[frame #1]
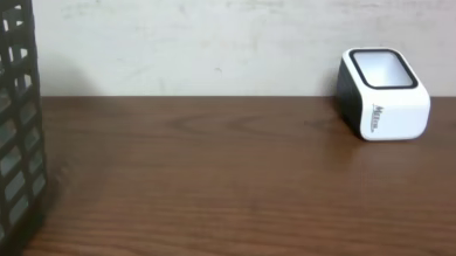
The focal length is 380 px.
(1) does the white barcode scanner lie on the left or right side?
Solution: Right
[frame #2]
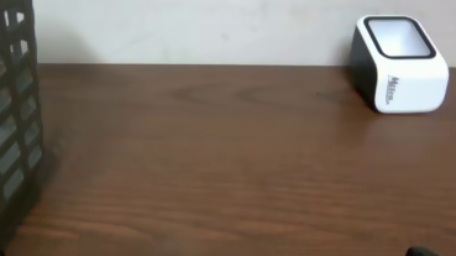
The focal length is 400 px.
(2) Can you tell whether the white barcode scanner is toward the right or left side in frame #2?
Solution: Right
